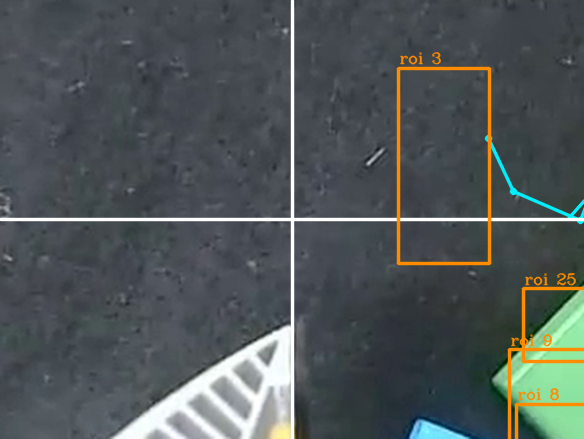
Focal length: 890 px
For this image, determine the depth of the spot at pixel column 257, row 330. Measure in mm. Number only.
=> 155
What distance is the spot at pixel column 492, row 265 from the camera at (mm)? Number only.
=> 158
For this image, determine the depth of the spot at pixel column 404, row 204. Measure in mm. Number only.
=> 157
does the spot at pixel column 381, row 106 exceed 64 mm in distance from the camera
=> Yes.
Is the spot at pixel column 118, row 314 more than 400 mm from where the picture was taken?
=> No.
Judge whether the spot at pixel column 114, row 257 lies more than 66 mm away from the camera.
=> Yes.
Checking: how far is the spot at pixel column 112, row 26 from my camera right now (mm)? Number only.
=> 156
